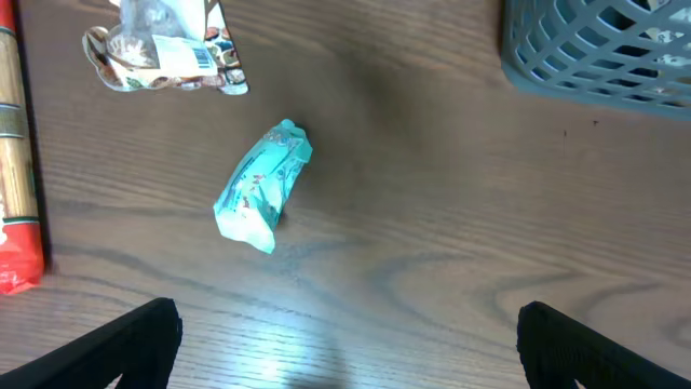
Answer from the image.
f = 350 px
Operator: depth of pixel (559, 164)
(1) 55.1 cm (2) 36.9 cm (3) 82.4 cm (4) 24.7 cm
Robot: 2
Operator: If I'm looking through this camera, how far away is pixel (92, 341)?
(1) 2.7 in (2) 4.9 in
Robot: 1
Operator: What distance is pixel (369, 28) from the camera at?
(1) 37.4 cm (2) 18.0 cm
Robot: 1
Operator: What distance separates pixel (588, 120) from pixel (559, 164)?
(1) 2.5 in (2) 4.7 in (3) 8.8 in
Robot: 1
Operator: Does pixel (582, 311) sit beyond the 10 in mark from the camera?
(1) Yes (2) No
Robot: 1
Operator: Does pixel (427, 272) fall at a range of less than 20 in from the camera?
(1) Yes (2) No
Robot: 1
